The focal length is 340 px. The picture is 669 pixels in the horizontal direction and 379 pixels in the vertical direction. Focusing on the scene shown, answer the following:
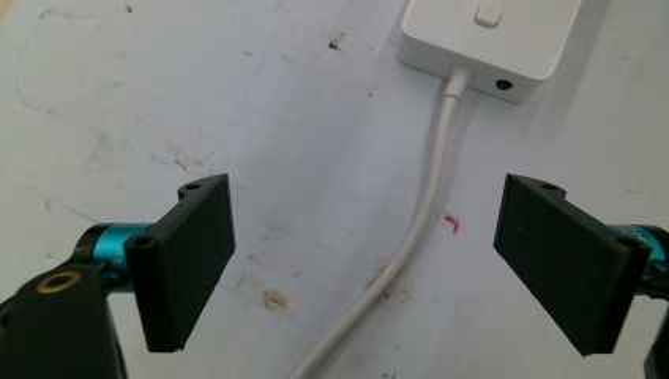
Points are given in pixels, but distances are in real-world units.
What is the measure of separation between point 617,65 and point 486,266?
0.479ft

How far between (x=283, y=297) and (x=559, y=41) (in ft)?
0.681

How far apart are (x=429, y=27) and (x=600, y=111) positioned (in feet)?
0.373

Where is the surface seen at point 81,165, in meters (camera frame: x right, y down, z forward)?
(-0.172, -0.017, 0.230)

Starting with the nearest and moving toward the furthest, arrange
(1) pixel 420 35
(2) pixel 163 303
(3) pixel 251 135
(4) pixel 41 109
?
(2) pixel 163 303 < (1) pixel 420 35 < (3) pixel 251 135 < (4) pixel 41 109

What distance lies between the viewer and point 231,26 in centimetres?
23.7

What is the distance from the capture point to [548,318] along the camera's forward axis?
184 mm

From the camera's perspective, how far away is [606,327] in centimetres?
7.1

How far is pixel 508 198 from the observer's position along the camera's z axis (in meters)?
0.106

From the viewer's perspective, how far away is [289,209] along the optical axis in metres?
0.210

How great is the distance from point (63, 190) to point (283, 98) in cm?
16.0

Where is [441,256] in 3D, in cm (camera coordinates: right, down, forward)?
(6.1, 3.8, 19.5)

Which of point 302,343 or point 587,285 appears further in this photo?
point 302,343

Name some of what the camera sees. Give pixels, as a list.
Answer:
- cord (429, 206)

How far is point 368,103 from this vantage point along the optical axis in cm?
21.7

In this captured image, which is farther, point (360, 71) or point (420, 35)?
point (360, 71)

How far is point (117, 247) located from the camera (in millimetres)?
77

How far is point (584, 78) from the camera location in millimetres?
206
